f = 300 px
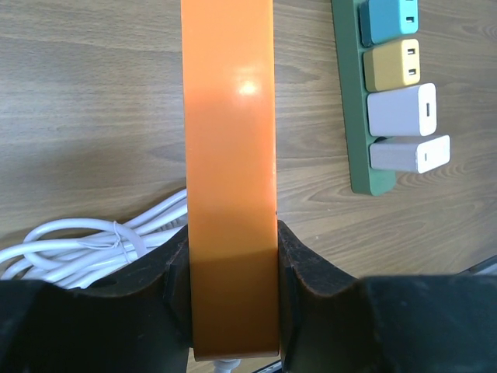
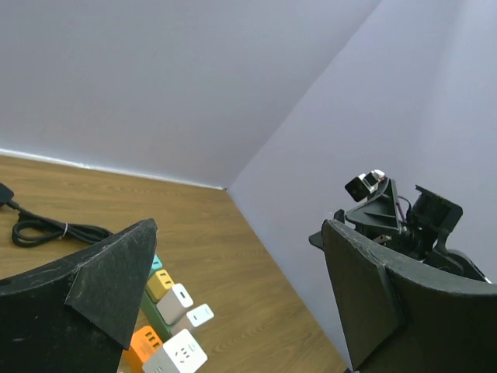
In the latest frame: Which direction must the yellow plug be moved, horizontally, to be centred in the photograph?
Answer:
right
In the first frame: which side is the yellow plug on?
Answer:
right
